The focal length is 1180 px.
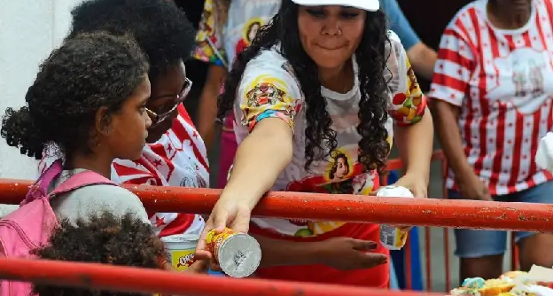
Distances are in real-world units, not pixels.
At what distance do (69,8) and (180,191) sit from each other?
80.3 inches

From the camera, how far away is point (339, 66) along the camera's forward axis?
337 centimetres

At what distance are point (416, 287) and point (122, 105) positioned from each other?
3.13 meters

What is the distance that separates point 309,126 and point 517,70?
7.30 feet

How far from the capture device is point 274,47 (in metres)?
3.34

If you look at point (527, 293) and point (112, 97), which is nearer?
point (112, 97)

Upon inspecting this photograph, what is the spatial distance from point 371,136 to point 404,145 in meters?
0.31

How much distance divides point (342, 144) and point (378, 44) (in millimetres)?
305

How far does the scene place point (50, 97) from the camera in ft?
8.96

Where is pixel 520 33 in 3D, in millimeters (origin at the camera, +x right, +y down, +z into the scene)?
(1106, -520, 5293)

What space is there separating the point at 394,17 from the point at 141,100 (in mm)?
2635

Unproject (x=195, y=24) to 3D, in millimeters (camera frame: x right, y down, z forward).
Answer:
(-890, -1358, 12959)

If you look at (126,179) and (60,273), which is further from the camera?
(126,179)

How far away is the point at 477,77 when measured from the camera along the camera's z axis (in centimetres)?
529

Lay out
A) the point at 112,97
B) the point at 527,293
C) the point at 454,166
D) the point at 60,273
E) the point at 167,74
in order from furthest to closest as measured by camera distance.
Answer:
the point at 454,166
the point at 527,293
the point at 167,74
the point at 112,97
the point at 60,273

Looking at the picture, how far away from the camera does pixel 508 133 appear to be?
5317 mm

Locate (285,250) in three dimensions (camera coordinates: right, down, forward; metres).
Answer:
(0.03, 0.29, 3.38)

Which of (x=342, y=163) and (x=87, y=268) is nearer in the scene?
(x=87, y=268)

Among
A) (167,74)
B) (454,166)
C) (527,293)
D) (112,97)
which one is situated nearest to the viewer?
(112,97)

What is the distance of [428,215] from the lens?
286 centimetres

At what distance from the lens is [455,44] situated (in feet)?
17.5

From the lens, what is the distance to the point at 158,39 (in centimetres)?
321

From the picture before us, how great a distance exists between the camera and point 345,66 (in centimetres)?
340
